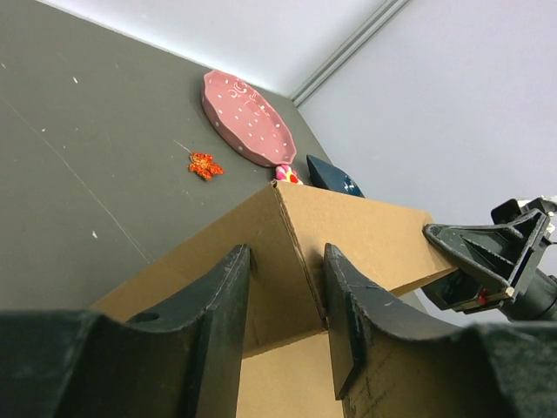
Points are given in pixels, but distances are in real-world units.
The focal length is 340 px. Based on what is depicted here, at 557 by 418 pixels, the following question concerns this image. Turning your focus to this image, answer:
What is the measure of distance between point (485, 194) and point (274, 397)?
0.582m

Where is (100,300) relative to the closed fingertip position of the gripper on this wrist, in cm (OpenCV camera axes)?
(-12.2, 4.1, 7.5)

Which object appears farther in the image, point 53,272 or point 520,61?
point 520,61

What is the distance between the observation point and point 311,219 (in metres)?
0.153

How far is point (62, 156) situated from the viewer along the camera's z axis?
0.291m

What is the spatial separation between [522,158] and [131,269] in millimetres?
692

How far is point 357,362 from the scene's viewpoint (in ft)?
0.244

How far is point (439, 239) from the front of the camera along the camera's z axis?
303 mm

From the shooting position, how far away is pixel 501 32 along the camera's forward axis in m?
0.642

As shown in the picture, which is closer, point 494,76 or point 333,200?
point 333,200

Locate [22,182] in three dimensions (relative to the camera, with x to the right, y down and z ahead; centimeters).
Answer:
(-19.7, -2.1, 25.4)

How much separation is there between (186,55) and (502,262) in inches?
21.55

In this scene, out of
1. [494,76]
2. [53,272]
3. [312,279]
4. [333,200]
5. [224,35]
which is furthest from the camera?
[494,76]

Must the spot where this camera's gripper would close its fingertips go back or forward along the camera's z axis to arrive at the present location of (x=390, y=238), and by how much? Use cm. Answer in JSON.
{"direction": "forward", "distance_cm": 7.8}

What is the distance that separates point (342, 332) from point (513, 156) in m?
0.707

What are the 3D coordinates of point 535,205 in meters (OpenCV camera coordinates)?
(0.280, -0.004, 0.372)

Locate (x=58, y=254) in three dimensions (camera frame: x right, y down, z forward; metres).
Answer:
(-0.163, 0.033, 0.244)

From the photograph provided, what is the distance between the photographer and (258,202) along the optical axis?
15.0 centimetres

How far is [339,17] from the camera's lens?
0.711 m

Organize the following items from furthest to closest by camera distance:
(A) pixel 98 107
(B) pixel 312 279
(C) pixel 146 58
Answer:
(C) pixel 146 58, (A) pixel 98 107, (B) pixel 312 279

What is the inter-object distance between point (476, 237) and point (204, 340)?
0.316m

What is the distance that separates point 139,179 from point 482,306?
0.359 meters

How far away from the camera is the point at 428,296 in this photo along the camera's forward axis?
14.50 inches

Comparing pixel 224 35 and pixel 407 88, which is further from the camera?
pixel 407 88

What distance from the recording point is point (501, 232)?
32.0 cm

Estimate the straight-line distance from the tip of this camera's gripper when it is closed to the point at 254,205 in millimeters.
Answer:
25

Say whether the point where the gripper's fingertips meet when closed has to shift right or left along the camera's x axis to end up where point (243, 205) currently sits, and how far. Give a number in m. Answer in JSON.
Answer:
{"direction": "left", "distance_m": 0.019}
